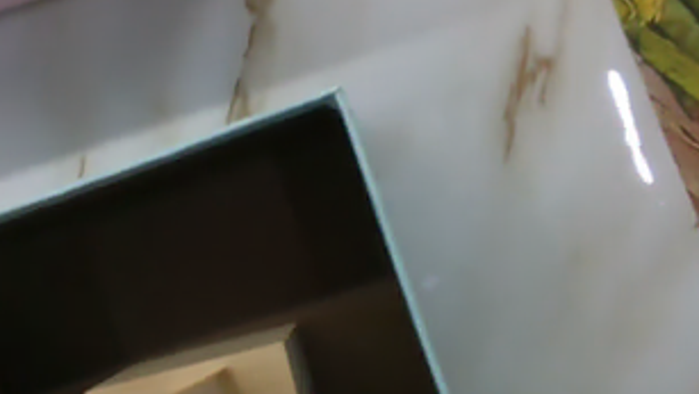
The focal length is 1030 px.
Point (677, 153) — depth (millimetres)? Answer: 347 millimetres.
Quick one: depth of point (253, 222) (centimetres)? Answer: 34 centimetres.
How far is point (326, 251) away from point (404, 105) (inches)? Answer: 2 inches.
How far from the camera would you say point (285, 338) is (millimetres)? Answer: 307 millimetres.
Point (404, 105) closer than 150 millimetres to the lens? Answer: Nope.
